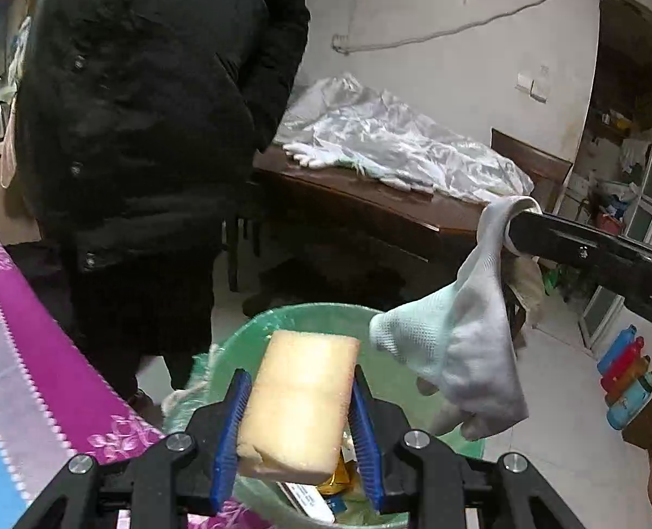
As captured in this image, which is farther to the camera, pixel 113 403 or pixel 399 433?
pixel 113 403

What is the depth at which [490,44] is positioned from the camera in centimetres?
124.5

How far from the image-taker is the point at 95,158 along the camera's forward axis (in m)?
0.33

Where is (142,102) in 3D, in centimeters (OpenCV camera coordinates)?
(-21.8, -20.7, 33.1)

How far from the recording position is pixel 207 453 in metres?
0.07

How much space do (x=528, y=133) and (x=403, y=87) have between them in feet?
2.21

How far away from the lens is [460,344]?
0.16 metres

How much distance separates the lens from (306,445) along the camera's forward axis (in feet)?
0.28

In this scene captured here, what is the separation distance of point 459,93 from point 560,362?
4.846ft

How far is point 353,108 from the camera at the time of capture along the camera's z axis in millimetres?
1422

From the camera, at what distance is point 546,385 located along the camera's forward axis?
125.6 cm

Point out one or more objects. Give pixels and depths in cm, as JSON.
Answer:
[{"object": "desk", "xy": [24, 385], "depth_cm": 18.0}, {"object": "limp white knit glove", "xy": [459, 353], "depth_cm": 16.0}, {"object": "round green plastic-lined trash bin", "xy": [242, 337], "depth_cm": 29.4}, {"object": "pale yellow rectangular sponge", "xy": [296, 401], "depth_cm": 9.6}]

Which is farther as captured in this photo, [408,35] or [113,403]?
[408,35]

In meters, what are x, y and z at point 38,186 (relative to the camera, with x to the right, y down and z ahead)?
(-0.400, -0.126, 0.332)

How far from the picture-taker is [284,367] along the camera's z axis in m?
0.10

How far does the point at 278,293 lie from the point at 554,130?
1.53 m

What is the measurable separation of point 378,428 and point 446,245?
554 mm

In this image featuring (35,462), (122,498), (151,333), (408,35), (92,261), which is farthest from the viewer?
(408,35)
